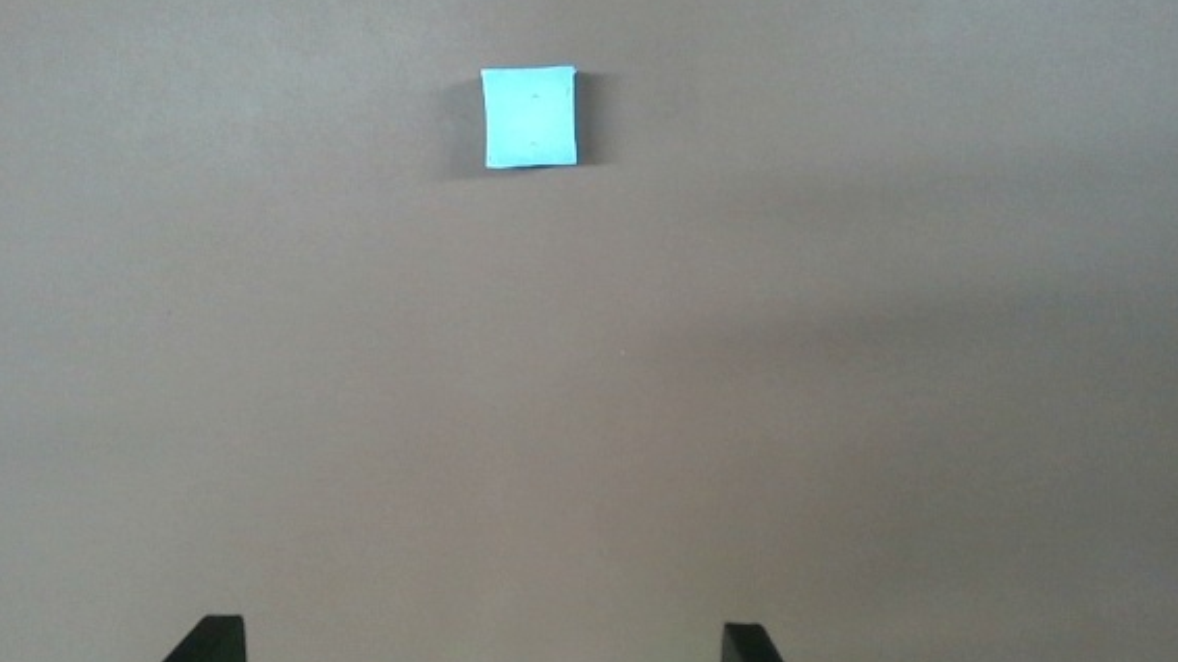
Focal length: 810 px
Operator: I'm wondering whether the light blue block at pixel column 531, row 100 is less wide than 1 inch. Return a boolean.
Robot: false
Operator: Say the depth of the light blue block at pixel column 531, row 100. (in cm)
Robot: 51.2
